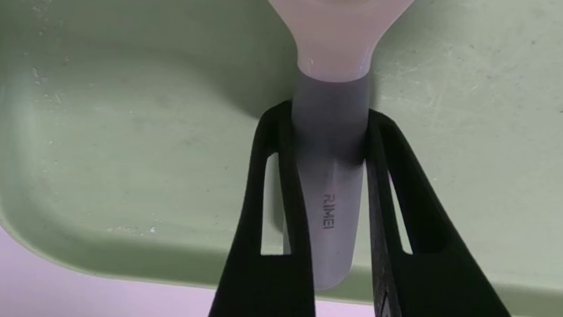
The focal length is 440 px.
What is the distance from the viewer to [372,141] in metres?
0.13

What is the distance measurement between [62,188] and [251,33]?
0.264 feet

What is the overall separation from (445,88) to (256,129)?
5.4cm

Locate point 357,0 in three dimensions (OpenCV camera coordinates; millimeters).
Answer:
(19, -39, 105)

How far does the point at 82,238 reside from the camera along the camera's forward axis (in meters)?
0.15

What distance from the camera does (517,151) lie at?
0.14 meters

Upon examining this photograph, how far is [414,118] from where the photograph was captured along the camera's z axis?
12.6 cm

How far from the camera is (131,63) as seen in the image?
0.358 ft

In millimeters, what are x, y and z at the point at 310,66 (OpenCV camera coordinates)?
(8, -25, 117)

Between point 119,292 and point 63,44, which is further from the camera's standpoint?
point 119,292

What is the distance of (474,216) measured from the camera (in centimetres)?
16.0

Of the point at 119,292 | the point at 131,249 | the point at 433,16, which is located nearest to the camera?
the point at 433,16

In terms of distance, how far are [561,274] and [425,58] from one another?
0.461 feet

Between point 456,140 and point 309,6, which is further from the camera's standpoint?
point 456,140

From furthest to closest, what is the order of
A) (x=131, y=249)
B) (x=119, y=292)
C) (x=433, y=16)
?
(x=119, y=292), (x=131, y=249), (x=433, y=16)

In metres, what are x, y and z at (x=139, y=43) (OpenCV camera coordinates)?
(-0.034, -0.028, 0.106)

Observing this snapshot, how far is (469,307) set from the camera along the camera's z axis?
8.7 centimetres

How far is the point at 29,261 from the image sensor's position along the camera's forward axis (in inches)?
6.63

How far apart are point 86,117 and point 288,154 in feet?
0.18

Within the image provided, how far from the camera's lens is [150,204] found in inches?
5.76

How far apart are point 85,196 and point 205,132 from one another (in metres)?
0.05

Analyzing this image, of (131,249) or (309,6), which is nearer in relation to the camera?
(309,6)

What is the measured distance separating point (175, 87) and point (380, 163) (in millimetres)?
59
